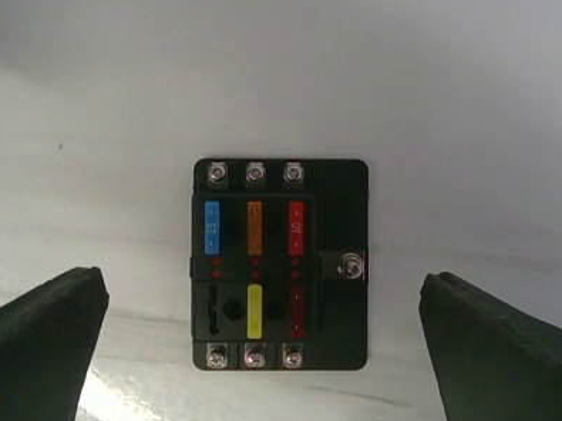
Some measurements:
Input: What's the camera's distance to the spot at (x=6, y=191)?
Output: 0.225 m.
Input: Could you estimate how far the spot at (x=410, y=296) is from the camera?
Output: 0.228 m.
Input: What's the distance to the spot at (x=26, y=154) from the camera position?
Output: 0.225 m.
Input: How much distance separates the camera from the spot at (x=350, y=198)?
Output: 0.224 m.
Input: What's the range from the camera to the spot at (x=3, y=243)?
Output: 0.225 m.
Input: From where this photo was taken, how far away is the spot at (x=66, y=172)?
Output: 0.226 m.
